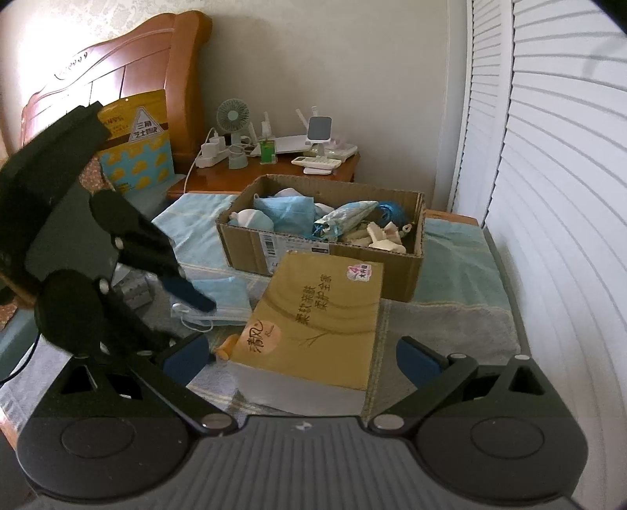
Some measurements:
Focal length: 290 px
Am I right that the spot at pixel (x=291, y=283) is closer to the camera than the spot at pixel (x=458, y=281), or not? Yep.
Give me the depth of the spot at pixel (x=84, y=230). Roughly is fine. 149 mm.
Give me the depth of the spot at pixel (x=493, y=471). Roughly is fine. 34 mm.
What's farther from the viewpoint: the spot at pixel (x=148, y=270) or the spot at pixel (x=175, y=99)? The spot at pixel (x=175, y=99).
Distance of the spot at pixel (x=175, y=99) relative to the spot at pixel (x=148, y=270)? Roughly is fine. 848 mm.
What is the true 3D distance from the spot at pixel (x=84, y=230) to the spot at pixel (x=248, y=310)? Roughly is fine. 171 mm.
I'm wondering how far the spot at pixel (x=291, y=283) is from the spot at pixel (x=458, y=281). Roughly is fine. 205 mm.
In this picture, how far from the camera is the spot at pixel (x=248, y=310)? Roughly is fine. 281 mm.
